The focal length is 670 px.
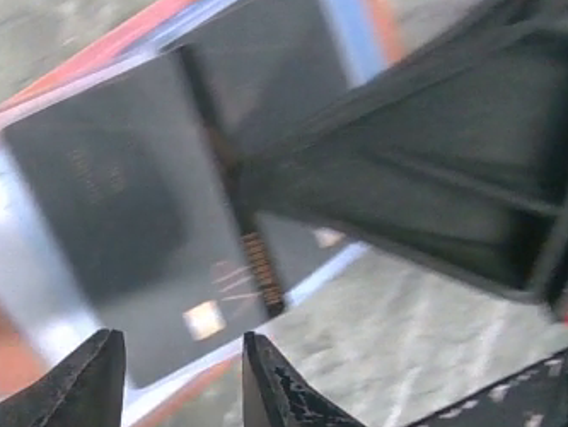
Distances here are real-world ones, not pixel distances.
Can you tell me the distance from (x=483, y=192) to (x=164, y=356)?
10.0 centimetres

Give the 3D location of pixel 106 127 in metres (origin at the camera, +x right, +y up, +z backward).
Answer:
(-0.046, 0.022, -0.171)

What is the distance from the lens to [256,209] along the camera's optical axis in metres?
0.179

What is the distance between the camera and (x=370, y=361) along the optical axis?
0.261 m

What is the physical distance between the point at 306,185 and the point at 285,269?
4.7 cm

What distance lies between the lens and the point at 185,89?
17.9 centimetres

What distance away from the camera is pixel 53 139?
16.6 centimetres

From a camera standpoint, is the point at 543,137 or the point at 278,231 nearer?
the point at 543,137

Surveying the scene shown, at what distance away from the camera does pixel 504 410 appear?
0.322 meters

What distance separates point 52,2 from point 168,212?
6.1 cm

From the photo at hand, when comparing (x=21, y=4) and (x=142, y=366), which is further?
(x=142, y=366)

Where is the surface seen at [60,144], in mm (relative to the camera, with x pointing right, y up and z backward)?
(-57, 18, -167)

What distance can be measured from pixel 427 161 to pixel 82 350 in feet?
0.300

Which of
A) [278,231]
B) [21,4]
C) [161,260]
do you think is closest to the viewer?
[21,4]

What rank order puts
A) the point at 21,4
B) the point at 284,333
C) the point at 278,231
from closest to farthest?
the point at 21,4
the point at 278,231
the point at 284,333

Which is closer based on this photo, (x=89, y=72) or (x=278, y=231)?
(x=89, y=72)

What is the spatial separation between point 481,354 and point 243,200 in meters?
0.171

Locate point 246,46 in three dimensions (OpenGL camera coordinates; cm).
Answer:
(-1.1, 4.6, -19.0)

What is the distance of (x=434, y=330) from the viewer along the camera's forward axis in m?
0.279

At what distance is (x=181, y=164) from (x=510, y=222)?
85 millimetres

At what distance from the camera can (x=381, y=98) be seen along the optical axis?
162 millimetres

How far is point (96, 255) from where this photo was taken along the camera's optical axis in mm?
176

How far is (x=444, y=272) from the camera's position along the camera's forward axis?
0.170 m
